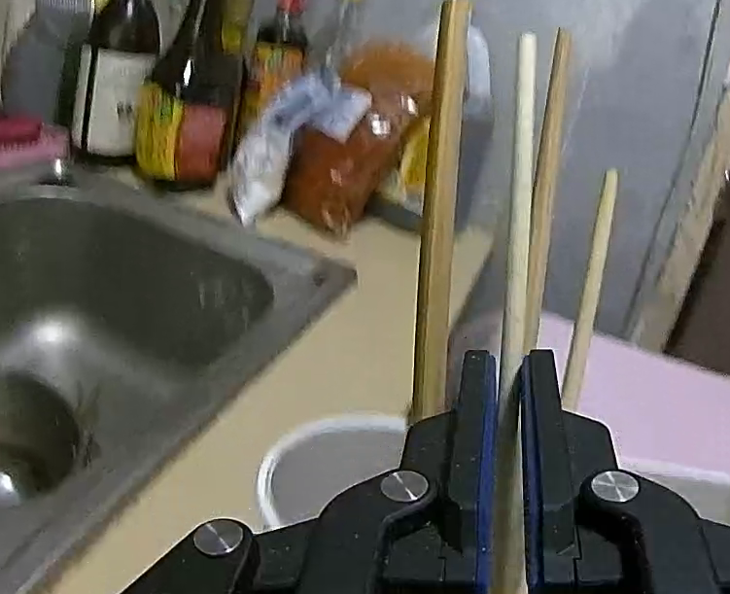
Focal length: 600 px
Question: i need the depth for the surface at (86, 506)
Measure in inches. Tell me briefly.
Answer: In this image, the depth of the surface at (86, 506) is roughly 8.8in.

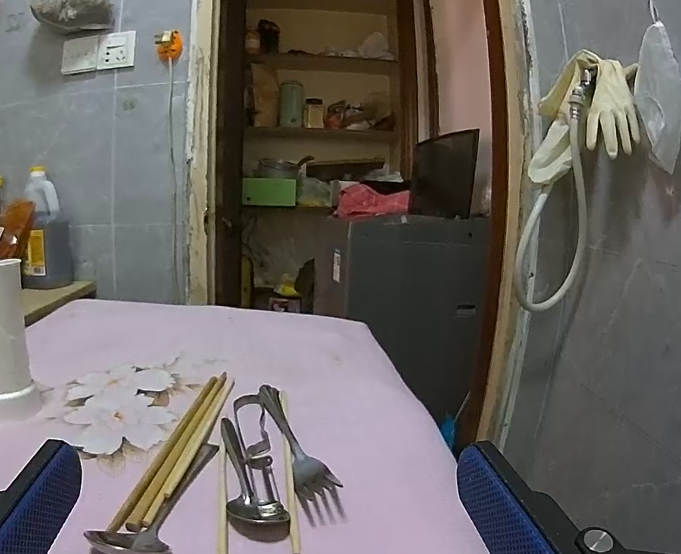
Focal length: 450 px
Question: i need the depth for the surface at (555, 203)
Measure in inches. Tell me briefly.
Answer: In this image, the depth of the surface at (555, 203) is roughly 36.5in.

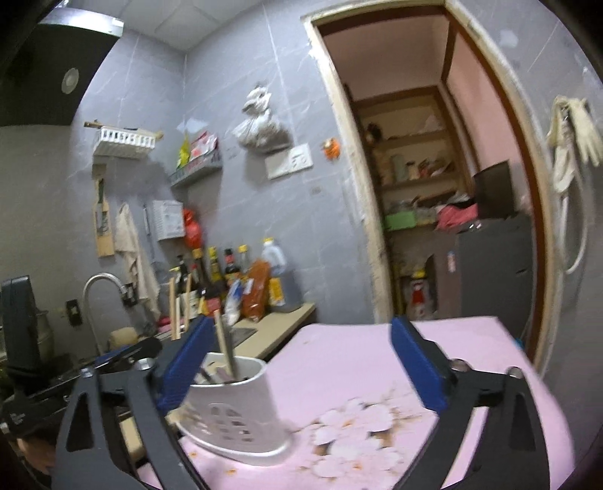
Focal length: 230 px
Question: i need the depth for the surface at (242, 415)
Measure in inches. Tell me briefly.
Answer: In this image, the depth of the surface at (242, 415) is roughly 7.1in.

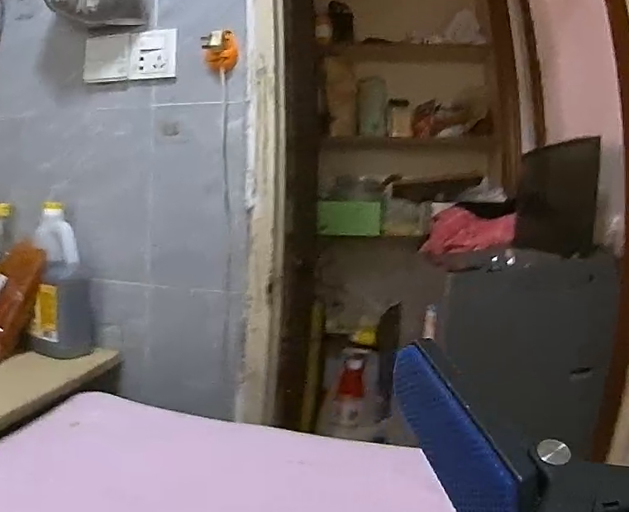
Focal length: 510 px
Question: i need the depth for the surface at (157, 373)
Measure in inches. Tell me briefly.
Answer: In this image, the depth of the surface at (157, 373) is roughly 32.2in.

